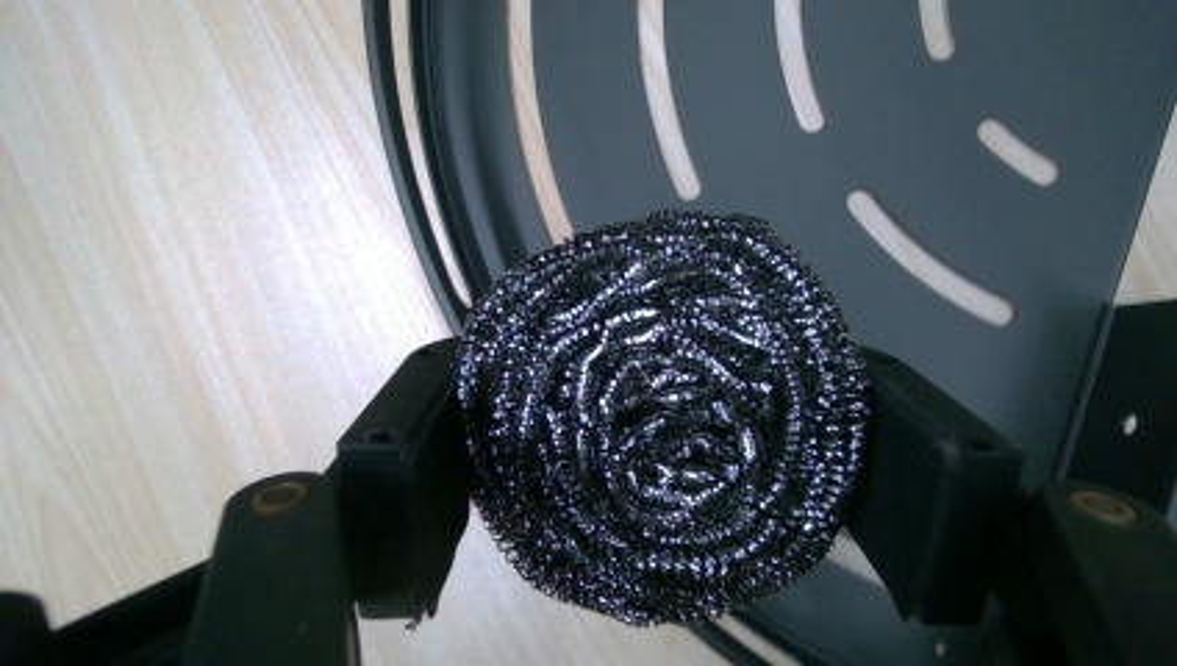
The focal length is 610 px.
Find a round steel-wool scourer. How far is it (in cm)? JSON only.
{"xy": [664, 367], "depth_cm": 6.3}
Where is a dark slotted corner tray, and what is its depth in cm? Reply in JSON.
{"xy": [1061, 67], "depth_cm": 16.7}
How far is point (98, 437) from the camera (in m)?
0.201
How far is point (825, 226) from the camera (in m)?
0.174
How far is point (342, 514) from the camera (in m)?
0.063
